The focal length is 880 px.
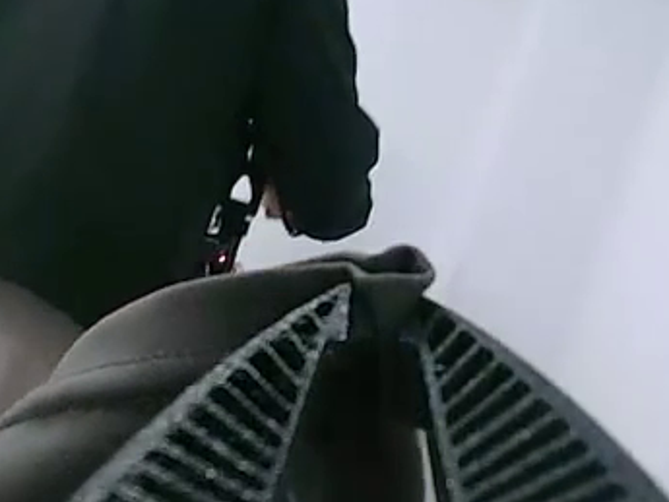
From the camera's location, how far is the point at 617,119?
44.44 inches

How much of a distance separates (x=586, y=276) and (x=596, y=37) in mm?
331

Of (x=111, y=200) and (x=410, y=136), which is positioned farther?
(x=410, y=136)

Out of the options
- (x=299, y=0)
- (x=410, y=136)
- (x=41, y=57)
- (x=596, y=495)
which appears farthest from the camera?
(x=410, y=136)

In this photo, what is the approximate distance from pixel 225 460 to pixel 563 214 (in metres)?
1.11

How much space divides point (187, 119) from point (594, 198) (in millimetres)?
585

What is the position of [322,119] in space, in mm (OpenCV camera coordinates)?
(-12, -130, 868)

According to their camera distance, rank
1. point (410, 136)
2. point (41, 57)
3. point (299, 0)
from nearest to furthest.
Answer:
1. point (41, 57)
2. point (299, 0)
3. point (410, 136)

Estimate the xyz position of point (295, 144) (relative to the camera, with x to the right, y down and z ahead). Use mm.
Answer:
(-39, -107, 879)

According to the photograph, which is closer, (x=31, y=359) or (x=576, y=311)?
(x=31, y=359)

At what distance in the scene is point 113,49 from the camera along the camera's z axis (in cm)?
74.0

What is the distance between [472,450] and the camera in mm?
101

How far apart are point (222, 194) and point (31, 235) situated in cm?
18.9

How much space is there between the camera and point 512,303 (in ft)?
3.90

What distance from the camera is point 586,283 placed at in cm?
110.7

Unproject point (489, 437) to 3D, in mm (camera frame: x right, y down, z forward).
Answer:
(18, 22, 103)

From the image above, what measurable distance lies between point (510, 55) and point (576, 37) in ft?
0.41

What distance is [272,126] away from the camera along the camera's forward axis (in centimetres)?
87.0

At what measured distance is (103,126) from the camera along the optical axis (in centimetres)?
74.7

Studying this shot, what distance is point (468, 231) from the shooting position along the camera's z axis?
1.25 metres

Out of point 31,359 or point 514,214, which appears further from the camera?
point 514,214

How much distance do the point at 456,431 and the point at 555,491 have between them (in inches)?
0.59

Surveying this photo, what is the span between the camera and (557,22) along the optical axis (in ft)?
3.96
